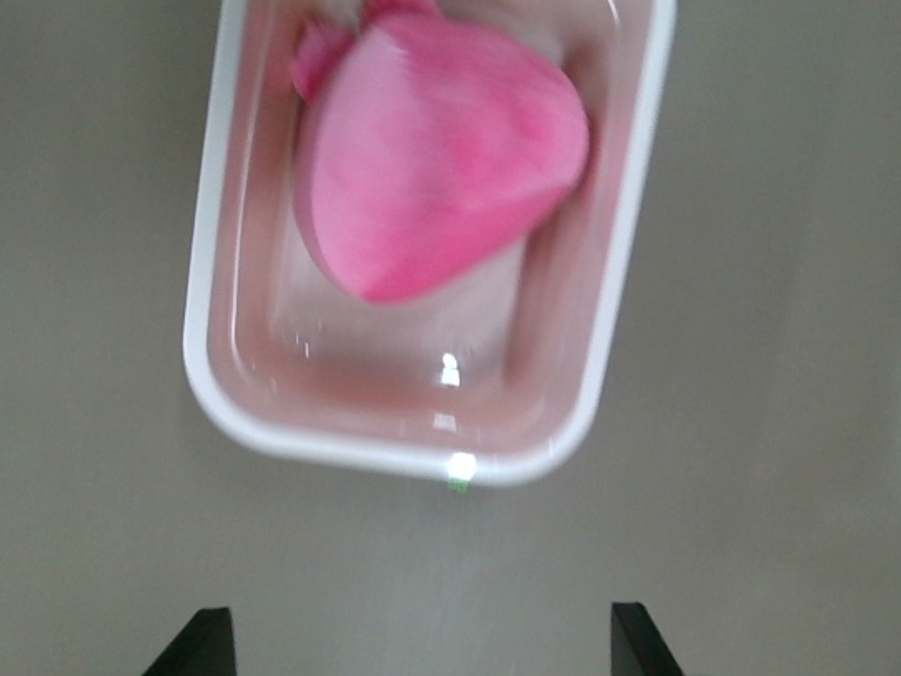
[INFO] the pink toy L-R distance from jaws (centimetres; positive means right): +0.2
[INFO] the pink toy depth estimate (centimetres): 35.2
